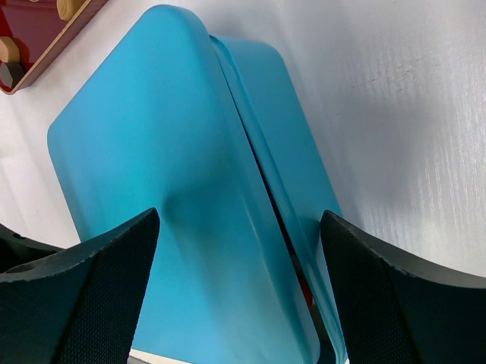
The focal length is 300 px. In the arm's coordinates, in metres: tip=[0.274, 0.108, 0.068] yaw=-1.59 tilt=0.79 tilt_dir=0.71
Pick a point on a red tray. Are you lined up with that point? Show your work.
Red tray: at (41, 36)
Where the gripper would land, going straight down: (238, 217)
Error right in the image ≈ -0.264 m
Error up in the image ≈ 0.108 m
Image right, in the arm's axes = (cos(yaw), sin(yaw)) = (cos(-1.59), sin(-1.59)) = (-0.019, -1.000)
Image up, in the arm's axes = (-sin(yaw), cos(yaw)) = (1.000, -0.019)
Move = error right · image right + error up · image up = -0.264 · (-0.019, -1.000) + 0.108 · (1.000, -0.019) = (0.113, 0.262) m
New position = tip + move = (0.274, 0.108) + (0.113, 0.262) = (0.387, 0.370) m
Length of the move = √(0.113² + 0.262²) = 0.285 m
Lined up (within 0.02 m)? 0.285 ≥ 0.02, so no
